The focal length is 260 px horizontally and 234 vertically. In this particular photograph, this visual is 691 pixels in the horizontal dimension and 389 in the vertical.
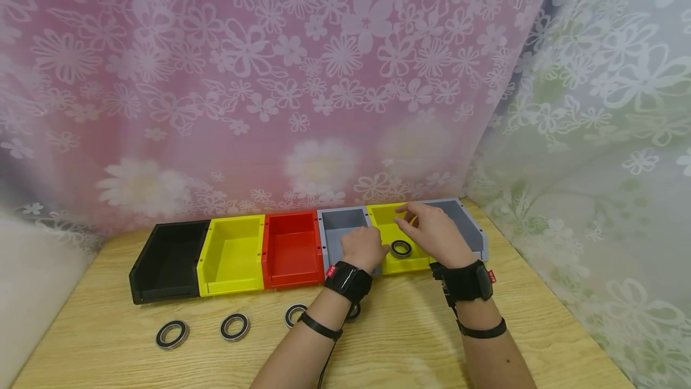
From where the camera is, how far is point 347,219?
665 mm

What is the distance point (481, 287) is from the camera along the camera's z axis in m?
0.370

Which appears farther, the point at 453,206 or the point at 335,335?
the point at 453,206

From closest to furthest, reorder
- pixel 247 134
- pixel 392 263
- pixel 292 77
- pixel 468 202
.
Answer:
pixel 292 77, pixel 247 134, pixel 392 263, pixel 468 202

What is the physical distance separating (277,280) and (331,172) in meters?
0.282

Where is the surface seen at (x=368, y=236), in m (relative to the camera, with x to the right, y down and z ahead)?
(0.052, 0.086, 0.481)

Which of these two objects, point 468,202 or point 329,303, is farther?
point 468,202

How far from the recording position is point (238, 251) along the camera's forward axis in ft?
2.054

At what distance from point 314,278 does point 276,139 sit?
0.328m

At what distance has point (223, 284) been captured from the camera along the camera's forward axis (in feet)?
1.695

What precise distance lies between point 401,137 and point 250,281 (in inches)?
17.98

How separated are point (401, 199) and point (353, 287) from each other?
0.361 meters

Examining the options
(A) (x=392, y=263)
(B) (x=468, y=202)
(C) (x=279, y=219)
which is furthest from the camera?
(B) (x=468, y=202)

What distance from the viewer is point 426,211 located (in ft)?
1.426

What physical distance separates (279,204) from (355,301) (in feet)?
1.116

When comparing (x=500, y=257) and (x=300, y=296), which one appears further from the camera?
(x=500, y=257)

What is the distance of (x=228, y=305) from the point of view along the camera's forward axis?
52.8cm

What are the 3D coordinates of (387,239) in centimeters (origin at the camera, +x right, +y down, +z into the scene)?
(11.3, 12.0, 62.9)

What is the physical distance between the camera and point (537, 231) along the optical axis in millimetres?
583

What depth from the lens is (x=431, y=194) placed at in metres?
0.707

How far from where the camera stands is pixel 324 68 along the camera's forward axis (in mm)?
436

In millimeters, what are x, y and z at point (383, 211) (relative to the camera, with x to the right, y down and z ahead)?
(107, 46, 646)

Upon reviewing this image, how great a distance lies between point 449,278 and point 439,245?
0.180ft
